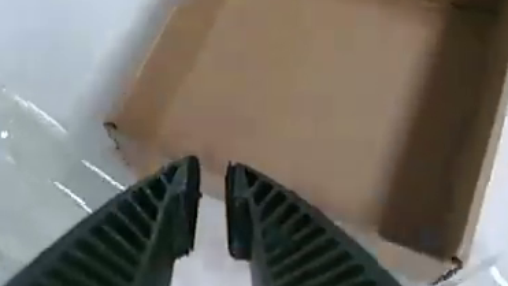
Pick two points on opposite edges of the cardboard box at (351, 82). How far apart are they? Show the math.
True size ≈ 15.2 cm
Edges: (164, 28), (499, 126)
Size in pixels = √((499 − 164)² + (126 − 28)²) = 349 px
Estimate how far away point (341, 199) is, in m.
0.294
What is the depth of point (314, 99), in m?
0.318
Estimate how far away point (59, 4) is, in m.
0.352
